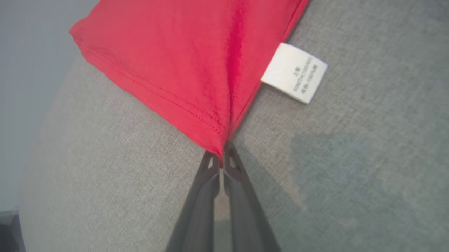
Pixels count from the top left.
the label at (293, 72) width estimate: 1.2 inches
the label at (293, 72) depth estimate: 3.9 inches
